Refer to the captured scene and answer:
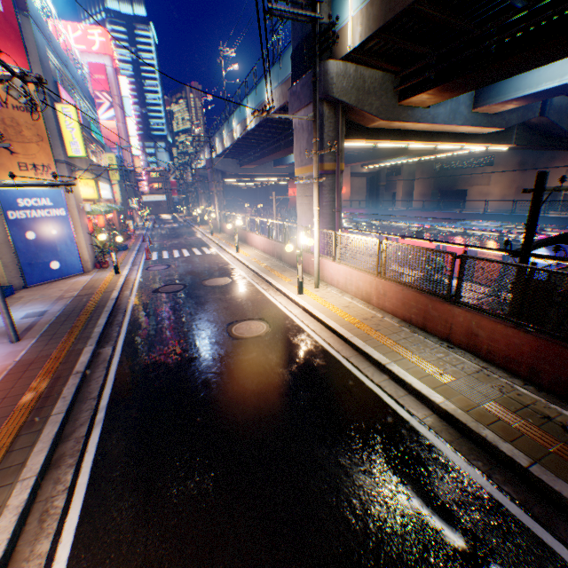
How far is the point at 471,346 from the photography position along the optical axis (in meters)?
6.41

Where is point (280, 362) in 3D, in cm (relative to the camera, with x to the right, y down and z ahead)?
(-10, 191, 691)

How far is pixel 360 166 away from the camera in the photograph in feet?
166

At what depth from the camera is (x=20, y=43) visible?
12.3m

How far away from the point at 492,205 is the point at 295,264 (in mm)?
47445

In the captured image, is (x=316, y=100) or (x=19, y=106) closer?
(x=316, y=100)

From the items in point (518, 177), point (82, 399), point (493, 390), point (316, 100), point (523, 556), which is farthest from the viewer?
point (518, 177)

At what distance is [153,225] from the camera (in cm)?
4691

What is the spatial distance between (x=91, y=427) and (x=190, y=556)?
3133 mm

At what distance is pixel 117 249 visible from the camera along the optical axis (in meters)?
22.0

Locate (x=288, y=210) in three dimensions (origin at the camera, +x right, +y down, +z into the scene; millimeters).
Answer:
(931, -13970, 54188)

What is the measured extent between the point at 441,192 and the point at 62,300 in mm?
63248

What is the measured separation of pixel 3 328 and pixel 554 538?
1339 cm

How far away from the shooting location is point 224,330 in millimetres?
8703

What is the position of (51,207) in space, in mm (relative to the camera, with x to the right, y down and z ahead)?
(-11294, -3736, 13820)

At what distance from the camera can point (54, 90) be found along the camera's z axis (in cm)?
1451

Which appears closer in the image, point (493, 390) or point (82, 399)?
point (493, 390)

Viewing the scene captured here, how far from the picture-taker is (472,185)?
49.0 m

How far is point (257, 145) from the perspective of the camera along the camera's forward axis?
32.0 metres

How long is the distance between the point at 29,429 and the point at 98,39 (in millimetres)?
69388

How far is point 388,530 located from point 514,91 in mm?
19546

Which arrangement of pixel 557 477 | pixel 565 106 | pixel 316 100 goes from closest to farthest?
pixel 557 477 < pixel 316 100 < pixel 565 106
